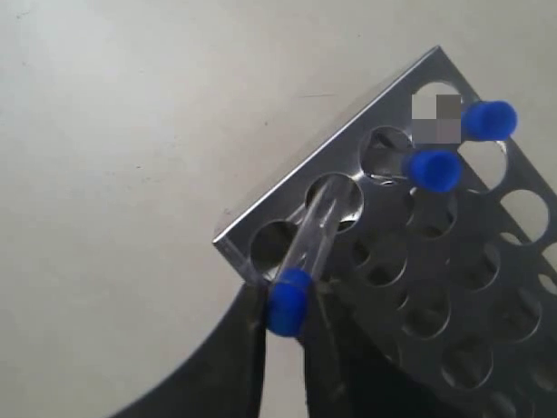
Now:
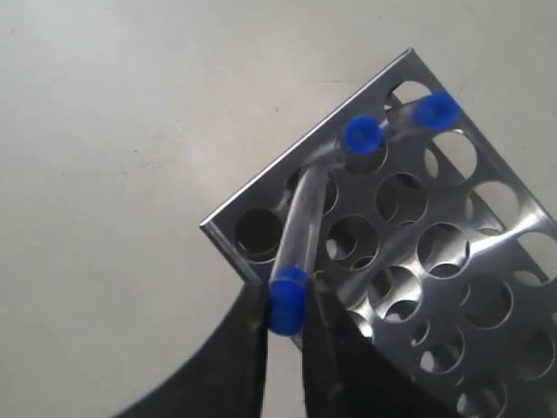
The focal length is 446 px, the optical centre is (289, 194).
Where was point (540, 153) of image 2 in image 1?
[538, 165]
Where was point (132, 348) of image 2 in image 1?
[158, 357]
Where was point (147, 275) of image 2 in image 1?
[170, 289]
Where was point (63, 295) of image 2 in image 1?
[95, 308]
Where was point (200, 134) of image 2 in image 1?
[216, 157]
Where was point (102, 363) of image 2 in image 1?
[130, 370]
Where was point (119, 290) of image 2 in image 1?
[145, 303]
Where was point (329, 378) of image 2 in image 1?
on the gripper
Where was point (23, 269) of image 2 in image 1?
[59, 285]
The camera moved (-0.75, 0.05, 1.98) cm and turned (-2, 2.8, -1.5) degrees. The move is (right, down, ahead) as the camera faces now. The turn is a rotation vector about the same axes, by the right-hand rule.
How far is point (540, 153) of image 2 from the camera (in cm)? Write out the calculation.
Match in image 1: (538, 165)
Lens distortion: small
With the camera's turn undone = (538, 165) rotated by (2, -2.8, 1.5) degrees = (512, 156)
Disparity in x = 512 - 540 = -28 px
Pixels from centre = 512 - 289 = 223 px
Depth = (focal length · move right - pixels from centre · move ahead) / disparity = (446 · (-0.75) - 223 · 1.98) / (-28) = (-334.5 - 441.54) / (-28) = -776.04 / (-28) = 27.7 cm
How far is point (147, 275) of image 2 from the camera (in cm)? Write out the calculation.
Match in image 1: (170, 289)
Lens distortion: small
With the camera's turn undone = (170, 289) rotated by (2, -2.8, 1.5) degrees = (145, 271)
Disparity in y = 271 - 275 = -4 px, too small to triangulate
Depth ≈ 25.4 cm
